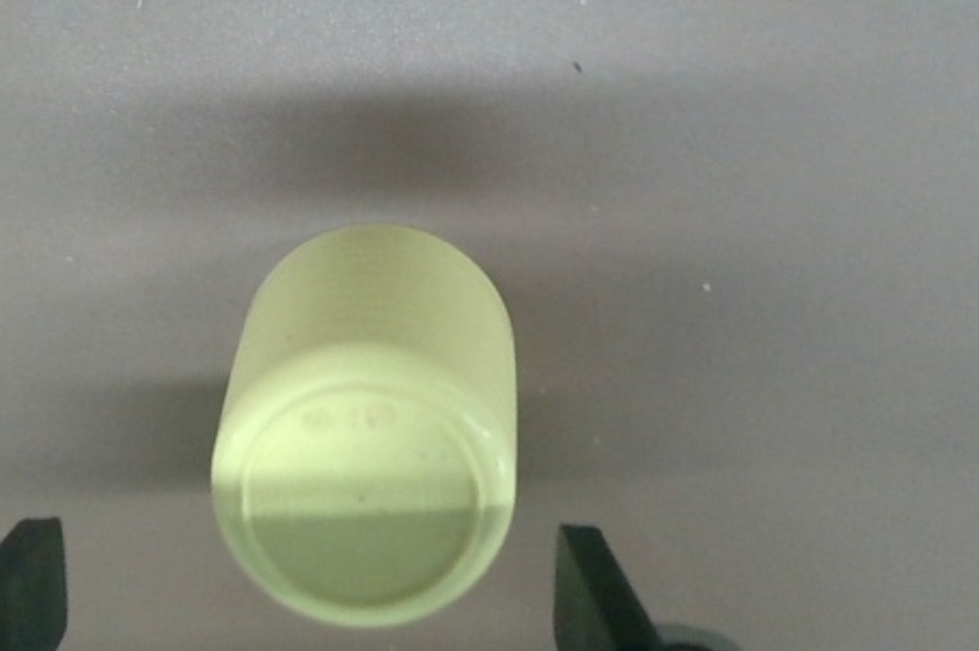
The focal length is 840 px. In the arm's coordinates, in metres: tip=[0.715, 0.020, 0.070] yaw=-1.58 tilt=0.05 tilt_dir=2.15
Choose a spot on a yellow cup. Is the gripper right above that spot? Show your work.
Yellow cup: at (365, 442)
Going straight down, the gripper lands at: (319, 544)
Gap right in the picture ≈ 0.010 m
Gap up in the picture ≈ 0.027 m
Picture right, in the arm's axes = (cos(yaw), sin(yaw)) = (cos(-1.58), sin(-1.58)) = (-0.009, -1.000)
Picture up, in the arm's axes = (-sin(yaw), cos(yaw)) = (1.000, -0.009)
Move = gap right × picture right + gap up × picture up = 0.010 × (-0.009, -1.000) + 0.027 × (1.000, -0.009) = (0.027, -0.010) m
Target = tip + move = (0.715, 0.020) + (0.027, -0.010) = (0.742, 0.010) m
Length of the move = √(0.027² + (-0.010)²) = 0.029 m
Lined up (within 0.02 m)? 0.029 ≥ 0.02, so no
